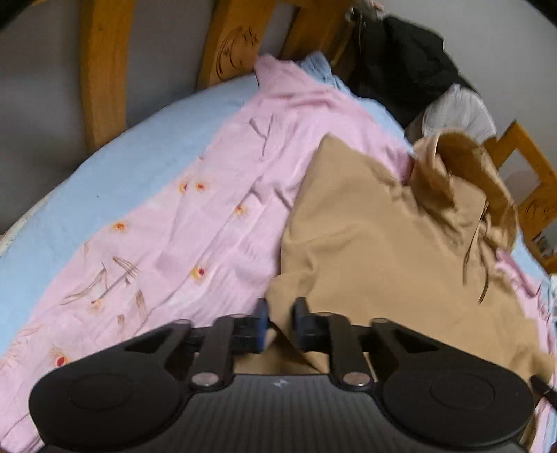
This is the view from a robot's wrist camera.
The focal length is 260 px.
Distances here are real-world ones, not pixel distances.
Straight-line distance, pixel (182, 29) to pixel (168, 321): 30.9 centimeters.
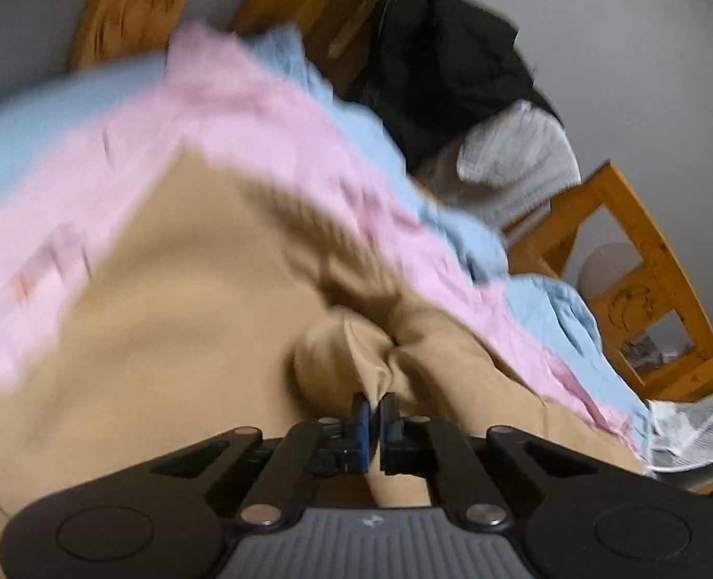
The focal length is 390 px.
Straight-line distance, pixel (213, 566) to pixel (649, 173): 242.4 centimeters.
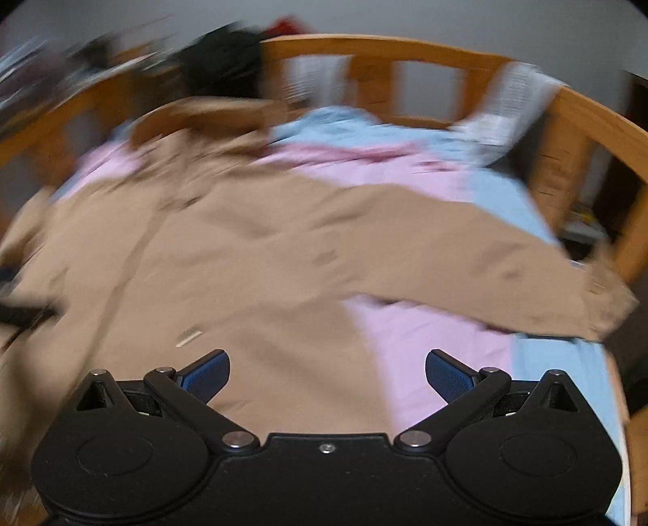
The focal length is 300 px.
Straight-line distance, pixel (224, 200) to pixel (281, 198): 8.7 centimeters.
